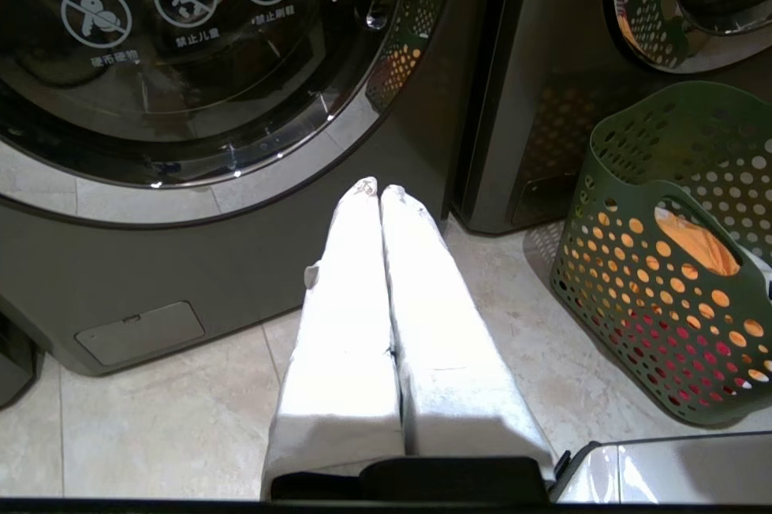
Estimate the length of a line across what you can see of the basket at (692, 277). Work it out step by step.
Physical span ≈ 46.0 cm
Edge pixels: (692, 81), (692, 424)
Apparent span = 424 - 81 = 343 px
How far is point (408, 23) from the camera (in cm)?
51.9
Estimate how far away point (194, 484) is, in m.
0.69
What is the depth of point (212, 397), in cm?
75.9
